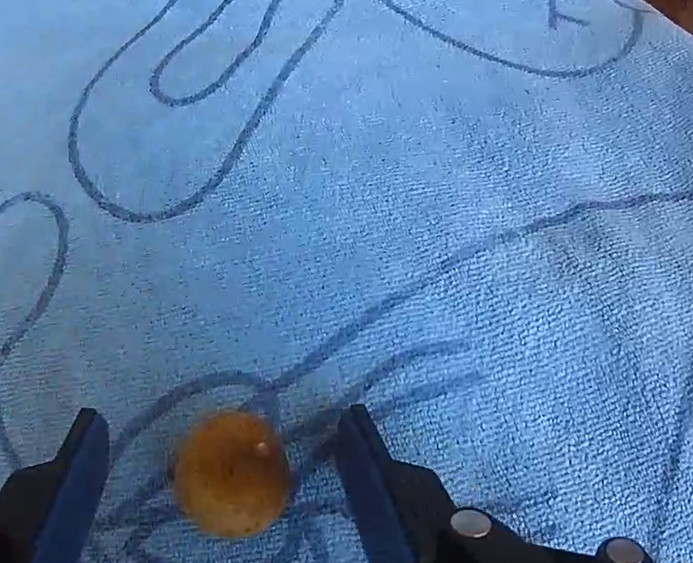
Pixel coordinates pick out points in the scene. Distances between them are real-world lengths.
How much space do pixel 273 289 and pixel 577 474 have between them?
3.75 inches

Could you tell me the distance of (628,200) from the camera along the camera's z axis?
16.2 centimetres

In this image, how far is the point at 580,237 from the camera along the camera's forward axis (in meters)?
0.15

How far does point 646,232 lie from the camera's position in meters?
0.15

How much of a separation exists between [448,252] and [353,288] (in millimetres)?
29

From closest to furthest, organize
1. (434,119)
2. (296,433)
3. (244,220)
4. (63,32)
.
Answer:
(296,433)
(244,220)
(434,119)
(63,32)

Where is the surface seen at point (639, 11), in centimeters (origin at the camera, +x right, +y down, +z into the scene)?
(14.0, -11.7, 19.9)

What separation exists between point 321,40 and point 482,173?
0.08m

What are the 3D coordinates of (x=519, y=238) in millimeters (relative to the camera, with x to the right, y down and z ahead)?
(52, -12, 157)

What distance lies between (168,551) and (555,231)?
13.8 centimetres

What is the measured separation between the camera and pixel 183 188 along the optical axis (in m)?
0.16

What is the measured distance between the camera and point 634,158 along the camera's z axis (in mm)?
171

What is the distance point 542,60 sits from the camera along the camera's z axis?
19.5 cm

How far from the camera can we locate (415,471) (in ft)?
0.31

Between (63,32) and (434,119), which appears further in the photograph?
(63,32)

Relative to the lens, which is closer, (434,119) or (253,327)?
(253,327)

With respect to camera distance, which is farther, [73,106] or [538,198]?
[73,106]

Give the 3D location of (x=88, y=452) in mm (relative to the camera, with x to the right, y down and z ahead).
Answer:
(-50, 35, 95)

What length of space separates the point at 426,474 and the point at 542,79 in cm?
15.9

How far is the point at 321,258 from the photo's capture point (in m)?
0.15

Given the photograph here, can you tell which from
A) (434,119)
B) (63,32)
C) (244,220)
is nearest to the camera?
(244,220)

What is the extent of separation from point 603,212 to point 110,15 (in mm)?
225

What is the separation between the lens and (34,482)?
7.9 cm
